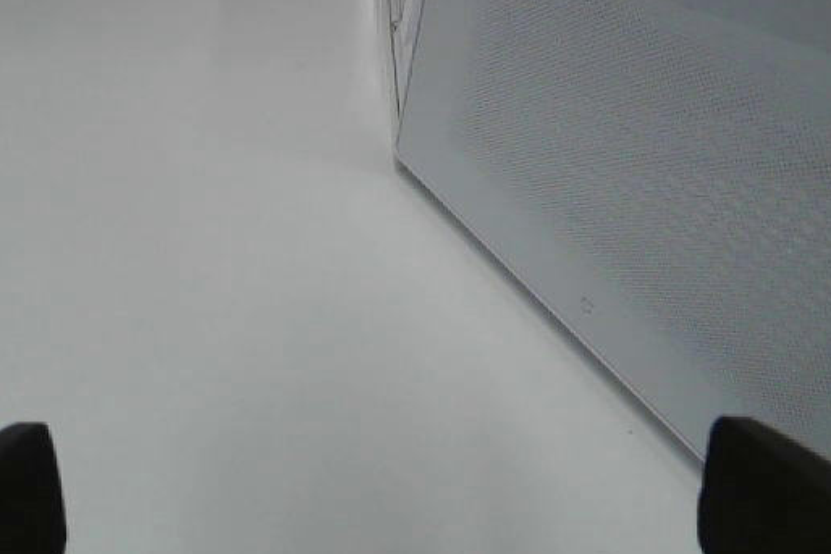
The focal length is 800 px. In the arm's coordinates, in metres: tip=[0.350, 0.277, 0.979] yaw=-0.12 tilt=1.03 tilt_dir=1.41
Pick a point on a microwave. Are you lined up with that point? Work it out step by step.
Microwave: pixel (653, 107)
Going straight down, the gripper lands: below the image
Error right in the image ≈ 0.123 m
Error up in the image ≈ 0.213 m
Image right, in the arm's axes = (cos(yaw), sin(yaw)) = (cos(-0.12), sin(-0.12)) = (0.993, -0.120)
Image up, in the arm's axes = (-sin(yaw), cos(yaw)) = (0.120, 0.993)
Move = error right × image right + error up × image up = 0.123 × (0.993, -0.120) + 0.213 × (0.120, 0.993) = (0.148, 0.197) m
New position = tip + move = (0.350, 0.277) + (0.148, 0.197) = (0.498, 0.474) m
Length of the move = √(0.148² + 0.197²) = 0.246 m
Lined up (within 0.02 m)? 0.246 ≥ 0.02, so no
